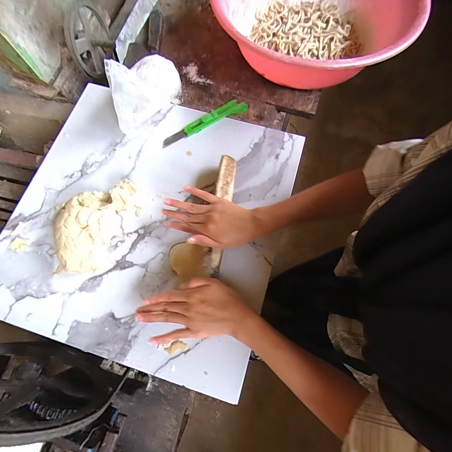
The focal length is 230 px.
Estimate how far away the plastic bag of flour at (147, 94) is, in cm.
44.7
